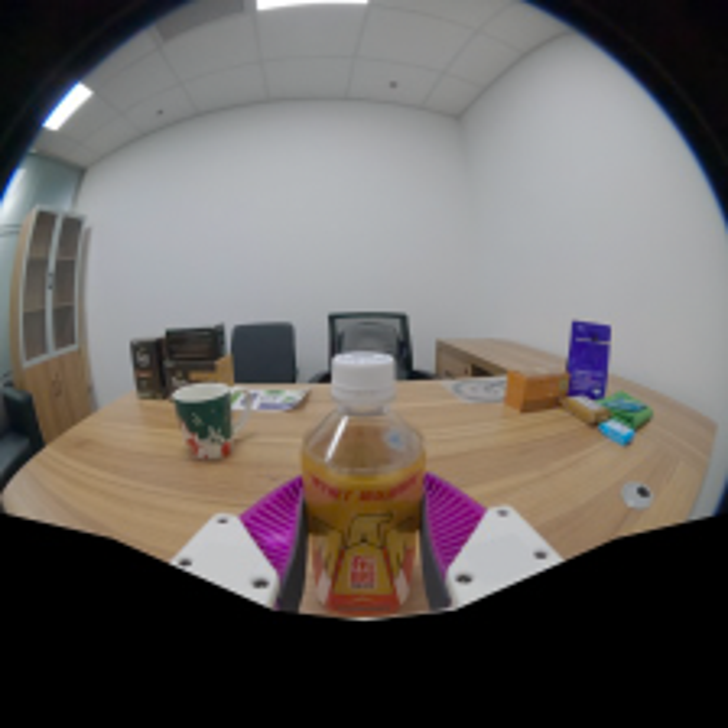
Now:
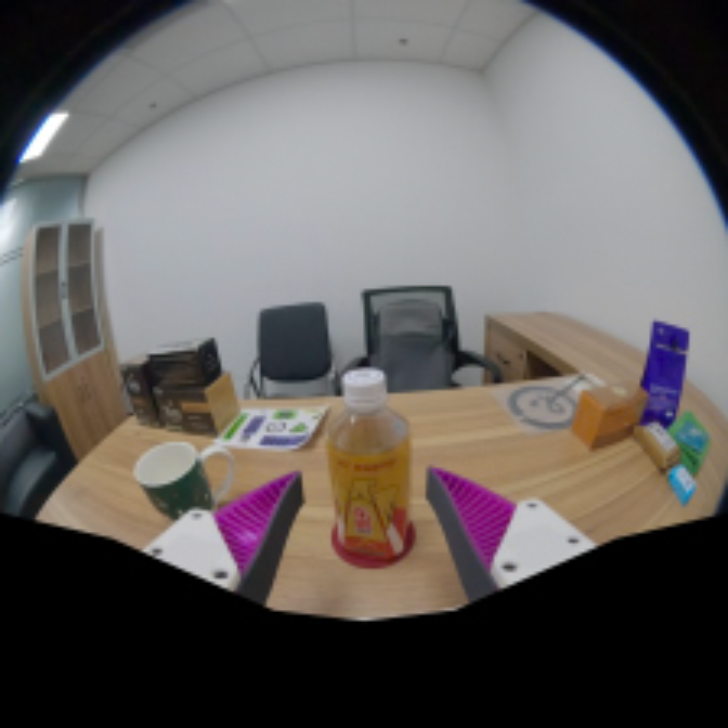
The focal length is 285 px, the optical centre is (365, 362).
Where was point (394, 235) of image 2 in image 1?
[359, 267]
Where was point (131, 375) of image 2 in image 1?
[142, 349]
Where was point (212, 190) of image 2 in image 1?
[200, 208]
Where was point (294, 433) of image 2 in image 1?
[284, 402]
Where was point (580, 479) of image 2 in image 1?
[512, 426]
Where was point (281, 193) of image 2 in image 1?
[262, 219]
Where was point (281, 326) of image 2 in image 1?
[253, 341]
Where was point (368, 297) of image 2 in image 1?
[334, 320]
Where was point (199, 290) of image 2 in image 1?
[177, 303]
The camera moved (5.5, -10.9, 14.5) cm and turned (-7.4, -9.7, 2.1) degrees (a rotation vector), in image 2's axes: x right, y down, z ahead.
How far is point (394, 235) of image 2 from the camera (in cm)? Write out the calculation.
Match in image 1: (359, 267)
Lens distortion: too large to triangulate
Depth by eye ≈ 147.7 cm
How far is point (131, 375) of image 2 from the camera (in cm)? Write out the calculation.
Match in image 1: (142, 349)
Lens distortion: too large to triangulate
Depth by eye ≈ 43.1 cm
